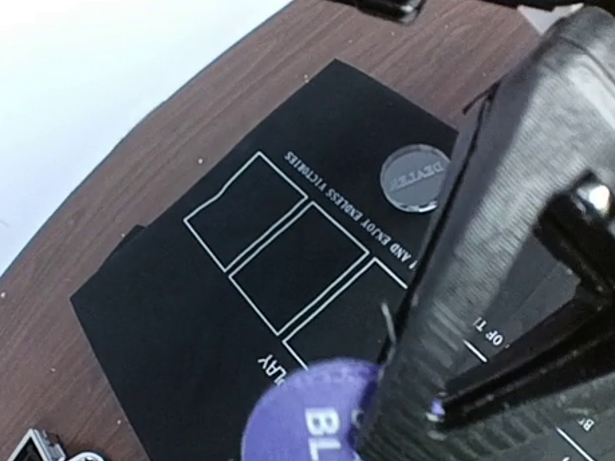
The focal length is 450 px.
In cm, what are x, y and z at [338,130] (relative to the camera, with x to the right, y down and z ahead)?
(2.7, -9.1, 40.5)

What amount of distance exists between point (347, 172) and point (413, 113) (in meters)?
0.08

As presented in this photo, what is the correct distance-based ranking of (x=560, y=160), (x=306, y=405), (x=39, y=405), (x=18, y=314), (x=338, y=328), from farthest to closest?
(x=18, y=314)
(x=39, y=405)
(x=338, y=328)
(x=306, y=405)
(x=560, y=160)

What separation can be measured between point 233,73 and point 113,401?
1.244 ft

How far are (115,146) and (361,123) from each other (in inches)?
12.17

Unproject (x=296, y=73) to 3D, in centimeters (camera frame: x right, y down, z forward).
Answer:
(-1.4, -17.3, 47.7)

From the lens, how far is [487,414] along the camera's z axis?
2.84 inches

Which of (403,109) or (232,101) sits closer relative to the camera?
(403,109)

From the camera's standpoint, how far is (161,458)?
1.020ft

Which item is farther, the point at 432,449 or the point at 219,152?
the point at 219,152

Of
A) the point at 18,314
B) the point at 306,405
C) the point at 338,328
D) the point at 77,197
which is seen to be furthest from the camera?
the point at 77,197

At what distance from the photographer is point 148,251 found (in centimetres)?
40.1

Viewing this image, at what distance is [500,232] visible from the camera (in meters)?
0.06

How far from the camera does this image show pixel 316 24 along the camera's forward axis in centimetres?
51.3

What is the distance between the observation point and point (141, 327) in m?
0.37

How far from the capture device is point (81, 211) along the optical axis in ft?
1.60

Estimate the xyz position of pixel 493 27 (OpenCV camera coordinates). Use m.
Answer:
(0.197, -0.226, 0.430)

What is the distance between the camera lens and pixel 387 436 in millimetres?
75

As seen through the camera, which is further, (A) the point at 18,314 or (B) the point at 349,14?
(B) the point at 349,14

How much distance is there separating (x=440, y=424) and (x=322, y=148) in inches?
13.55

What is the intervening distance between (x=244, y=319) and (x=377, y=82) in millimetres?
253

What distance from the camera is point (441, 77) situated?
0.41 meters

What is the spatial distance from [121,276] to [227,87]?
0.805ft
